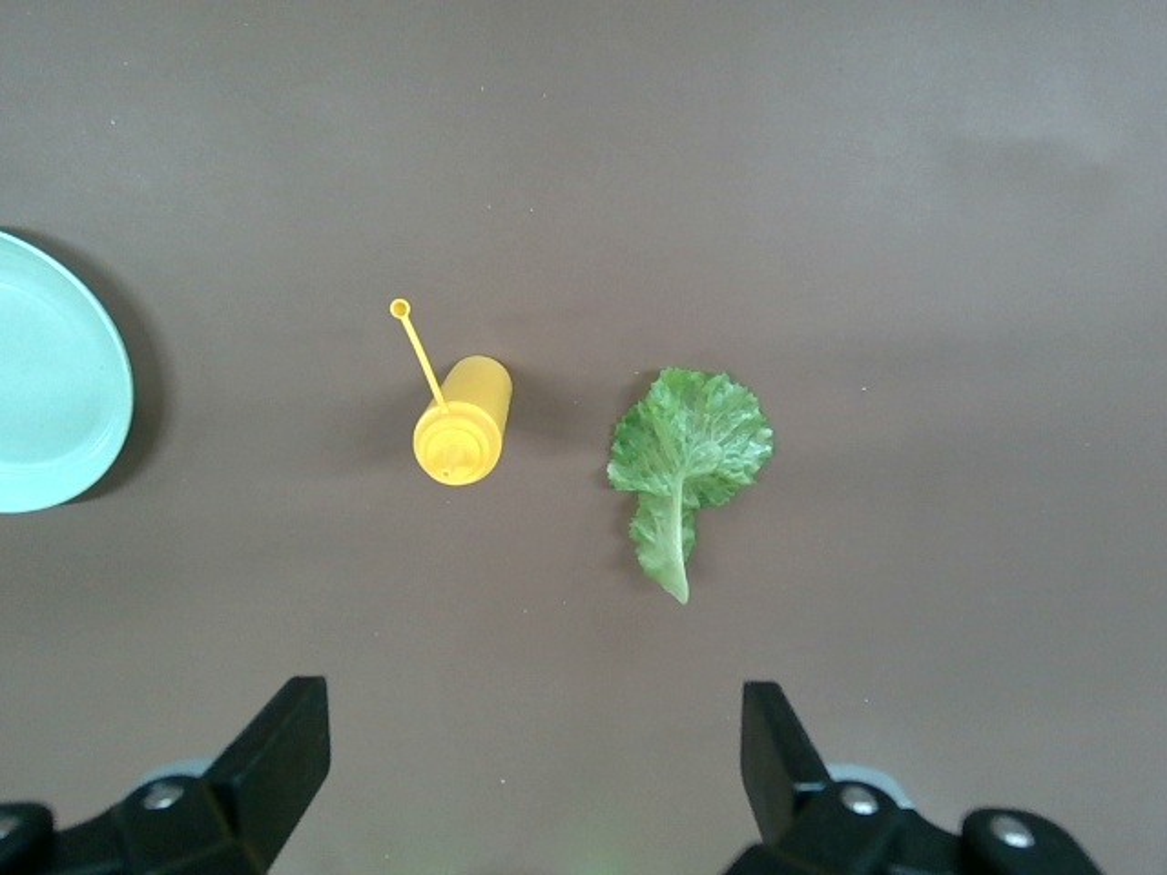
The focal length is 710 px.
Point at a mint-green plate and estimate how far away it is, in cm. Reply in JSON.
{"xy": [66, 381], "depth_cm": 49.0}
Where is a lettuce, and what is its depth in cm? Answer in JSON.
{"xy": [695, 442], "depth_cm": 51.3}
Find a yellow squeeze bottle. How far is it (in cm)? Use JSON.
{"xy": [460, 429], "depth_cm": 36.6}
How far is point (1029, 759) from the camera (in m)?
0.64
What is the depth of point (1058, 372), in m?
0.53
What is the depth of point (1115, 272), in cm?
51.4
